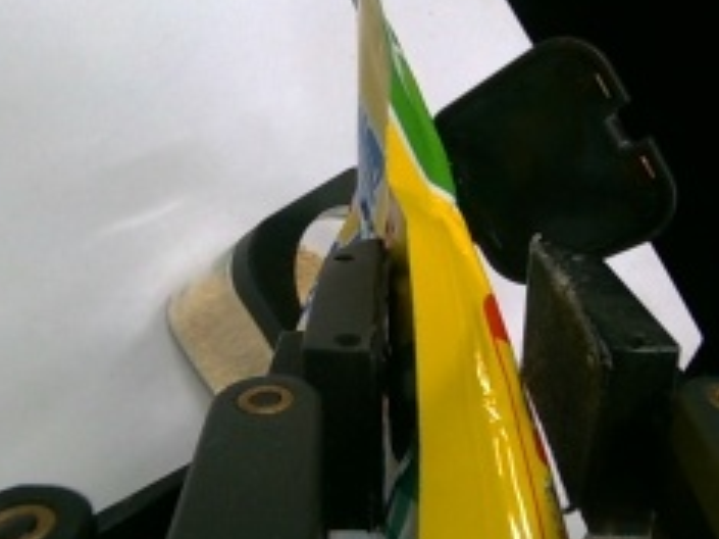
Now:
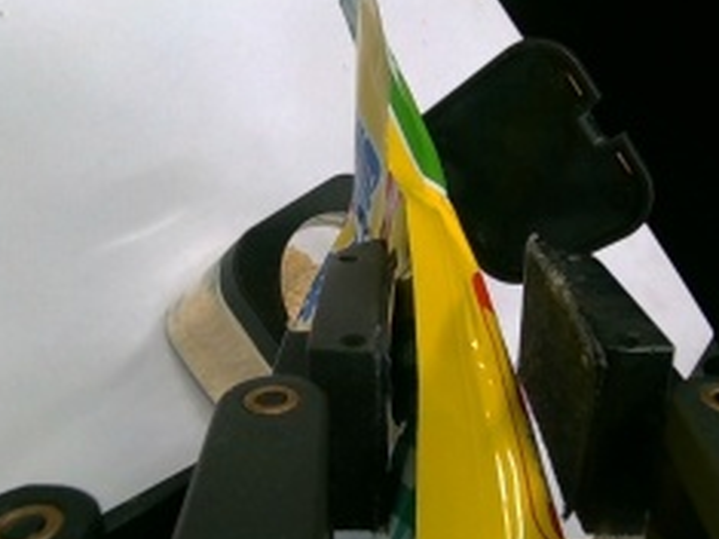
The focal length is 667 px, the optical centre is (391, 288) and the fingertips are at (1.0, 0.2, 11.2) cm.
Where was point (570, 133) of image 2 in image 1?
[594, 134]
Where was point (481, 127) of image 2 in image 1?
[501, 124]
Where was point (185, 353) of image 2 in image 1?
[186, 344]
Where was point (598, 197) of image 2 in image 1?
[619, 200]
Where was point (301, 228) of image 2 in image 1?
[317, 219]
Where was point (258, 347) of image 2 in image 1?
[268, 339]
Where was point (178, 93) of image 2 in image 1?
[185, 74]
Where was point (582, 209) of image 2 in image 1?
[602, 212]
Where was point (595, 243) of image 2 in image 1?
[615, 245]
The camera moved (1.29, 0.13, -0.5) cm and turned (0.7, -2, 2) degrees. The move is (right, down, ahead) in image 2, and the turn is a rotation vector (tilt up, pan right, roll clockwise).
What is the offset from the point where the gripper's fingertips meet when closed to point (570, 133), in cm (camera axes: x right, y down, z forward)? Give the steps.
Match in image 1: (594, 134)
Lens distortion: small
Without the rotation = (594, 134) rotated by (-0.7, 2, -2) degrees = (614, 133)
Shift in x = 614 - 570 = 44 px
Pixels from centre = 614 - 391 = 223 px
Depth = (focal length * move right - pixels from centre * move ahead) / shift = (667 * 1.29 - 223 * (-0.5)) / 44 = (860.43 - (-111.5)) / 44 = 971.93 / 44 = 22.1 cm
Right of the camera = (x - centre x) * depth / focal length = (570 - 391) * 22.1 / 667 = 5.9 cm
Down from the camera = (y - centre y) * depth / focal length = (133 - 288) * 22.1 / 667 = -5.1 cm
Offset = (right, down, depth) - fingertips = (5.9, -5.1, 22.1) - (1.0, 0.2, 11.2) = (4.9, -5.3, 10.9) cm
Between the fingers? no
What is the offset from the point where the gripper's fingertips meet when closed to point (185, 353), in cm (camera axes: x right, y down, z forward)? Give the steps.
Match in image 1: (186, 344)
Lens distortion: small
Without the rotation = (186, 344) rotated by (-0.7, 2, -2) degrees = (213, 358)
Shift in x = 213 - 185 = 28 px
Pixels from centre = 213 - 391 = -178 px
Depth = (focal length * move right - pixels from centre * move ahead) / shift = (667 * 1.29 - (-178) * (-0.5)) / 28 = (860.43 - 89) / 28 = 771.43 / 28 = 27.6 cm
Right of the camera = (x - centre x) * depth / focal length = (185 - 391) * 27.6 / 667 = -8.5 cm
Down from the camera = (y - centre y) * depth / focal length = (353 - 288) * 27.6 / 667 = 2.7 cm
Offset = (right, down, depth) - fingertips = (-8.5, 2.7, 27.6) - (1.0, 0.2, 11.2) = (-9.5, 2.5, 16.4) cm
Between the fingers? no
